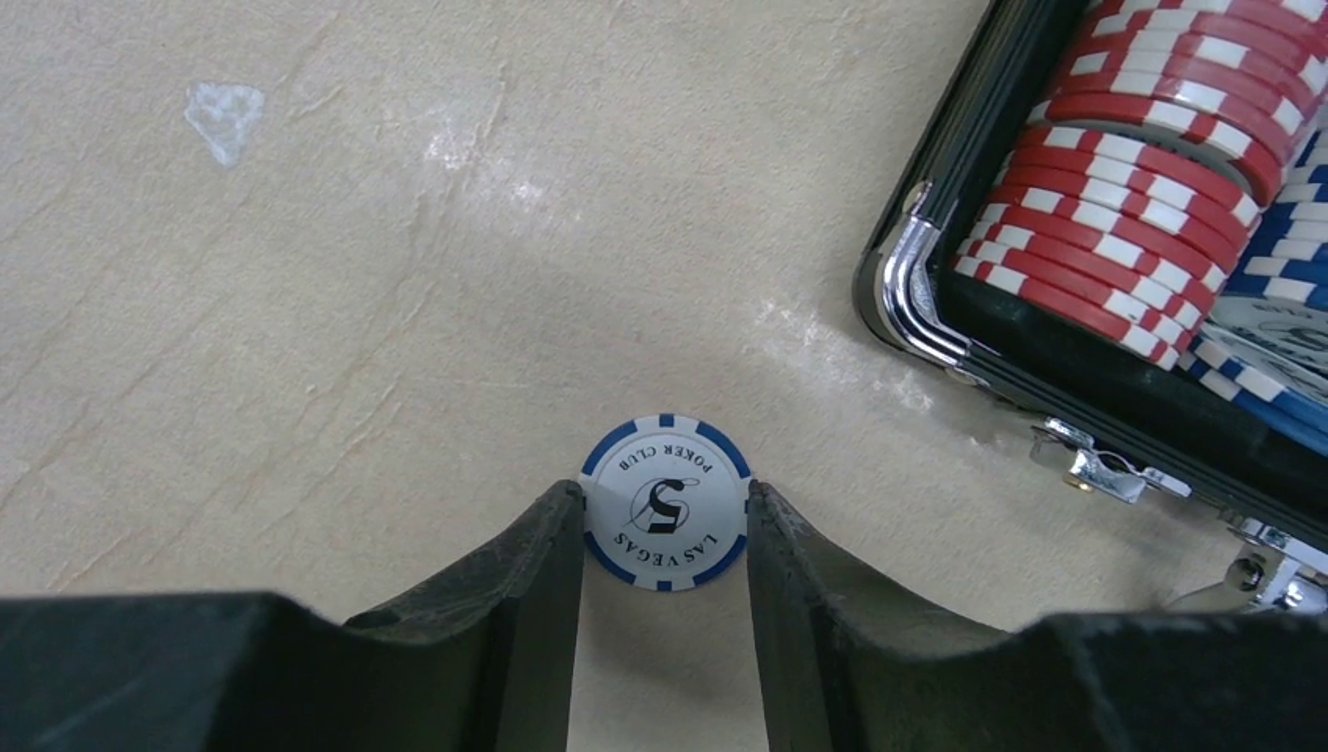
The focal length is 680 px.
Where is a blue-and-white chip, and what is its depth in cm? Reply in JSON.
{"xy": [666, 477], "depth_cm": 15.0}
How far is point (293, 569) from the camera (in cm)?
15.6
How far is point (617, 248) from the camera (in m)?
0.147
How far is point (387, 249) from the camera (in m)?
0.147
